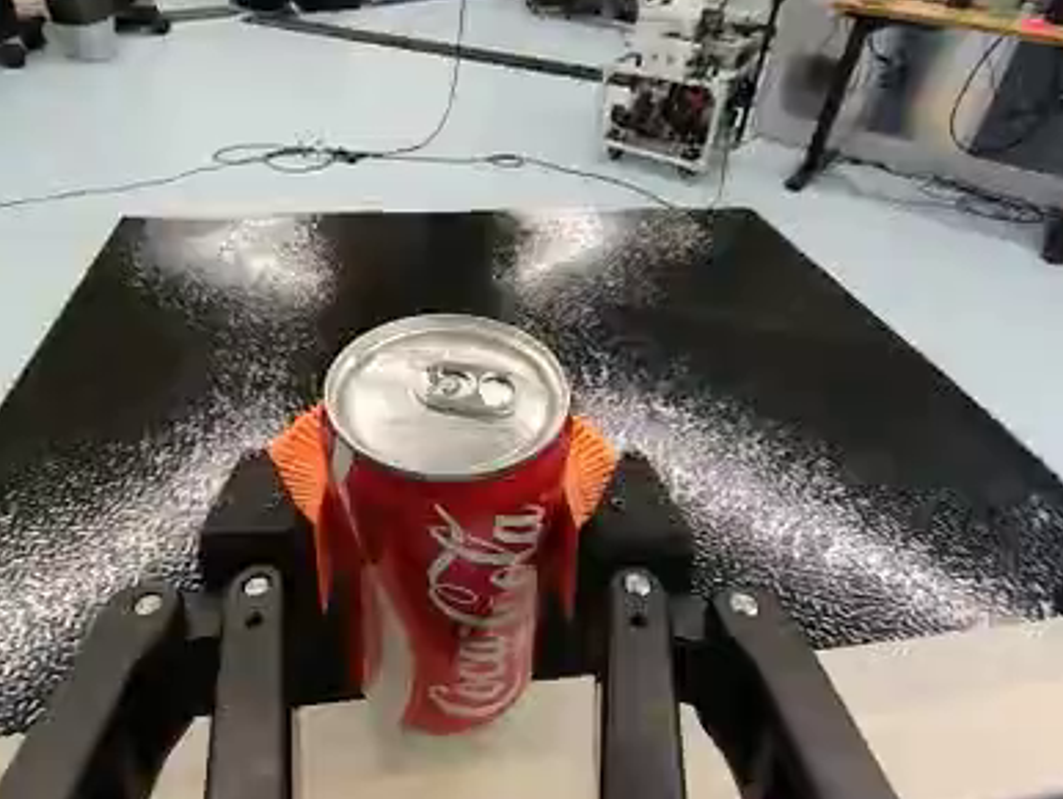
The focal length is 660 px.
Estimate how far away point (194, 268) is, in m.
0.409
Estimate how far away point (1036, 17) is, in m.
2.463
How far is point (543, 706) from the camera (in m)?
0.200
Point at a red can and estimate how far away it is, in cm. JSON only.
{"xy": [447, 406], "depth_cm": 14.8}
